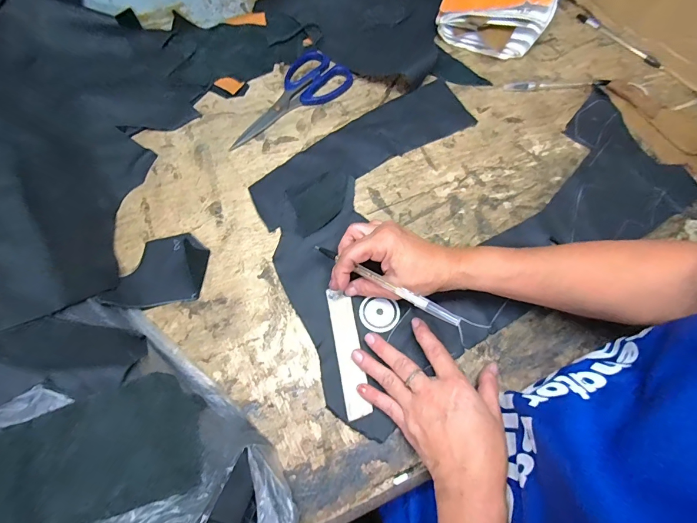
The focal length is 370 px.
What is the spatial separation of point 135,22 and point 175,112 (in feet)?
0.496

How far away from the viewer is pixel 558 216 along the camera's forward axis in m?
0.426

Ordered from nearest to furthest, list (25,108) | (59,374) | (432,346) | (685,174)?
1. (59,374)
2. (432,346)
3. (25,108)
4. (685,174)

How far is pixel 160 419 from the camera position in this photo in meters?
0.275

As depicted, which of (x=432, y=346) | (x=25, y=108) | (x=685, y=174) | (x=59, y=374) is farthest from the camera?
(x=685, y=174)

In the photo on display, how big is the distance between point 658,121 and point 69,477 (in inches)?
27.90

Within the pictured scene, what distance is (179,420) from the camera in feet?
0.933

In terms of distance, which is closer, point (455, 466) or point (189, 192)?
point (455, 466)

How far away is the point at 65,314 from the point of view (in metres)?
0.301

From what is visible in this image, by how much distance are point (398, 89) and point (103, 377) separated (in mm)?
457

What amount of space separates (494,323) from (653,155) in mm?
315

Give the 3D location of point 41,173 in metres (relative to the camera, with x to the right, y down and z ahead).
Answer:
(-0.294, -0.084, 0.356)

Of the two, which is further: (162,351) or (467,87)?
(467,87)

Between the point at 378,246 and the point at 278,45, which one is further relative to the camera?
the point at 278,45

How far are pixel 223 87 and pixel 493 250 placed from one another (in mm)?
396

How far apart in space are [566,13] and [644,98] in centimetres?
18.0

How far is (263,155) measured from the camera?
0.451 m

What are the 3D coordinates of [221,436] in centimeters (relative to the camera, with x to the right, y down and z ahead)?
(-10.3, 14.1, 30.0)

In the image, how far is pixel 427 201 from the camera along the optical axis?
43.1 cm

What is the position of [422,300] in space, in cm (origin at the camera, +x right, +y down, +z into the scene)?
(6.5, 3.4, 32.5)

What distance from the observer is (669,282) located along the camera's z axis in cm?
29.7

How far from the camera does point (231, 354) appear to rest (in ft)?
1.166

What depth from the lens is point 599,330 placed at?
37.8 cm
